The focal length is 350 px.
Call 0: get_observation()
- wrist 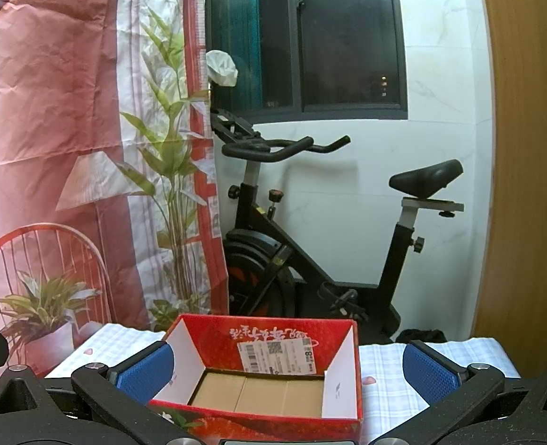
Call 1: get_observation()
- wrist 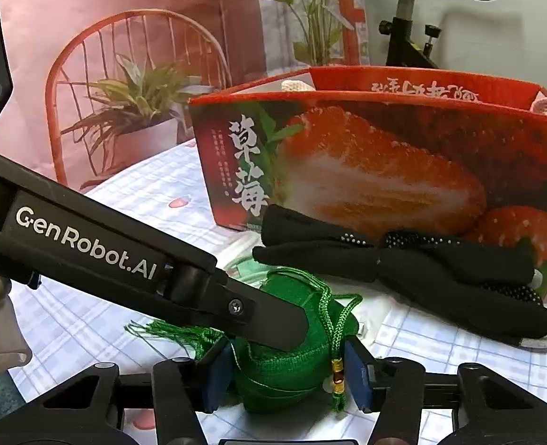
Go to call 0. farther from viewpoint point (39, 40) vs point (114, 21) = Point (114, 21)
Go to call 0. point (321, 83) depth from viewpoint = 1.52 m
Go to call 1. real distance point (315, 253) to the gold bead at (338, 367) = 0.10 m
